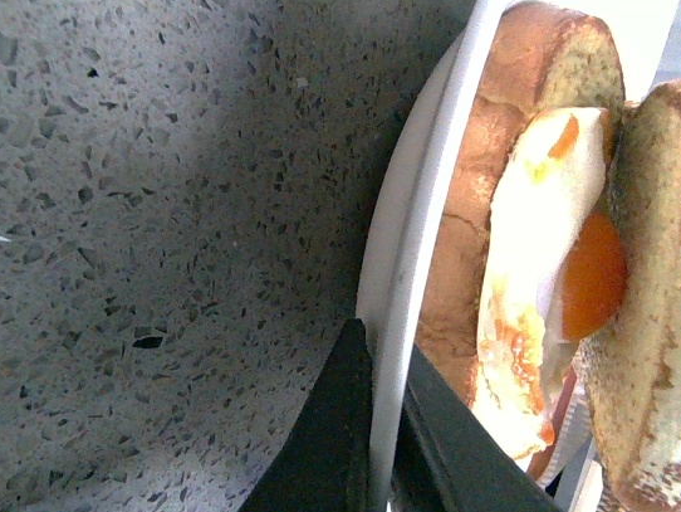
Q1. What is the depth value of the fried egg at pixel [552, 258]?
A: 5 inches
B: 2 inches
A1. A: 5 inches

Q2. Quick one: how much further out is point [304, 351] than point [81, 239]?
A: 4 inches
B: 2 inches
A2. B: 2 inches

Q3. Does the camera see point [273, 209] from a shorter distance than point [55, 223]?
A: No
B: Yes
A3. A: No

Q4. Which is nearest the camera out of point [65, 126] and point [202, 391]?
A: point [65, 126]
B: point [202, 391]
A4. A: point [65, 126]

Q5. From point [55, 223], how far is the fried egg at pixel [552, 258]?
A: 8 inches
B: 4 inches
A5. B: 4 inches

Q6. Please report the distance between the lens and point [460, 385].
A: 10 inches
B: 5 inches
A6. B: 5 inches

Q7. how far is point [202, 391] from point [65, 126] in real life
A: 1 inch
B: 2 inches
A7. B: 2 inches

